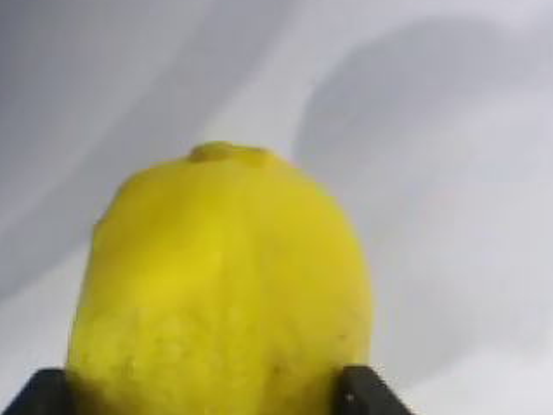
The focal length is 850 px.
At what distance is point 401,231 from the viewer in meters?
0.177

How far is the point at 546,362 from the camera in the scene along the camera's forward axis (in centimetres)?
17.0

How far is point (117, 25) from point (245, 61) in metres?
0.031

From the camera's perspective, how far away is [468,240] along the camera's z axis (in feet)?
0.576

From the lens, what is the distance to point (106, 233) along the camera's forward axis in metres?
0.118

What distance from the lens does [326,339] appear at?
0.113 m

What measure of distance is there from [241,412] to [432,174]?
0.090 meters

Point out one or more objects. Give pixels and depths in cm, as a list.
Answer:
- lemon (214, 367): 10.1 cm

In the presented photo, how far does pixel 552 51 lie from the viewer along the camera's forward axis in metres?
0.179

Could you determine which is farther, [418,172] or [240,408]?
[418,172]

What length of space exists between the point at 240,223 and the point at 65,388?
0.105ft

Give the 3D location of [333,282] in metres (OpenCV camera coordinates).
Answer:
(0.008, 0.010, 0.118)

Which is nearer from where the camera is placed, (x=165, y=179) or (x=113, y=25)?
(x=165, y=179)

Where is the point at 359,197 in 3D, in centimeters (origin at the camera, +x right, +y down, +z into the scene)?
(1.7, -0.2, 17.9)

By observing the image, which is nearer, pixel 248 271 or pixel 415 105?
pixel 248 271

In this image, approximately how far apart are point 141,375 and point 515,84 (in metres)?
0.110

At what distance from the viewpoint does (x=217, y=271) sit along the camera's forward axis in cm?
10.5

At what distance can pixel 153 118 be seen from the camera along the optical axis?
0.187 m
